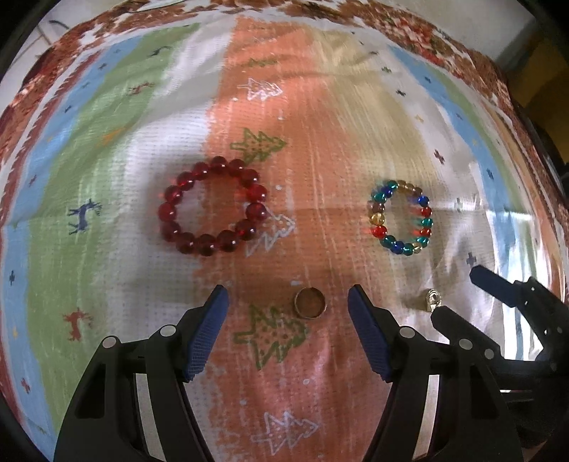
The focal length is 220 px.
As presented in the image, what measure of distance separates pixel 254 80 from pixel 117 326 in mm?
241

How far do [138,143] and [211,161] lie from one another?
7.0cm

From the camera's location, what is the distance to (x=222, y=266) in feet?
0.409

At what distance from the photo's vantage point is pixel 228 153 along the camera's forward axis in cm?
14.9

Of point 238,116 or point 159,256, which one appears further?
point 238,116

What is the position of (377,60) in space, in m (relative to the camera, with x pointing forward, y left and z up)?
(0.249, -0.146, 0.284)

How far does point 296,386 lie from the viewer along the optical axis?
10.7cm

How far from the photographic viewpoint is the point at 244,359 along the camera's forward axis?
0.108m

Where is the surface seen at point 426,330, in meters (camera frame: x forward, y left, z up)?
(0.130, -0.105, -0.073)

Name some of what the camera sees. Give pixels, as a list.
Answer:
- silver ornate ring (433, 299)
- multicoloured bead bracelet (401, 217)
- plain gold band ring (310, 303)
- red bead bracelet (213, 206)

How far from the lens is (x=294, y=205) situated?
14.5cm

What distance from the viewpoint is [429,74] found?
0.981ft

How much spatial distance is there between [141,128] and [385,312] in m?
0.216

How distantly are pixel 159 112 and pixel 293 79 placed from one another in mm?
140

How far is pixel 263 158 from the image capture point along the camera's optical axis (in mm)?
153

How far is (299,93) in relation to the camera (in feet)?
0.600

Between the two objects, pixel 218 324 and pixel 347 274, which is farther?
pixel 347 274

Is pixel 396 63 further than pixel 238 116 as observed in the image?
Yes
